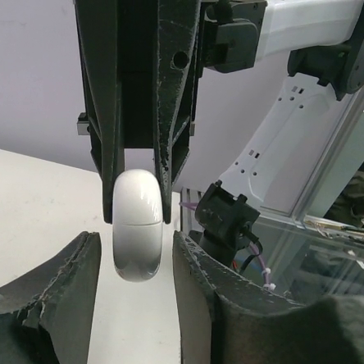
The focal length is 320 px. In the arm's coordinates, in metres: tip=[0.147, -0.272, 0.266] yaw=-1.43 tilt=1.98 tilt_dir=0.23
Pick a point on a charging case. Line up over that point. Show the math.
Charging case: pixel (139, 226)
Where the gripper would land: (135, 238)
Error right in the image ≈ -0.002 m
Error up in the image ≈ -0.020 m (measured parallel to the ground, though from here the point appears above the landing spot)
Image right, in the arm's axes = (cos(yaw), sin(yaw)) = (cos(-1.43), sin(-1.43)) = (0.140, -0.990)
Image up, in the arm's axes = (-sin(yaw), cos(yaw)) = (0.990, 0.140)
Move = error right × image right + error up × image up = -0.002 × (0.140, -0.990) + (-0.020) × (0.990, 0.140) = (-0.020, -0.001) m
Goal = tip + move = (0.147, -0.272) + (-0.020, -0.001) = (0.127, -0.273) m
Distance to move = √((-0.020)² + (-0.001)²) = 0.02002 m
Lined up already (within 0.02 m)? 0.02002 ≥ 0.02, so no
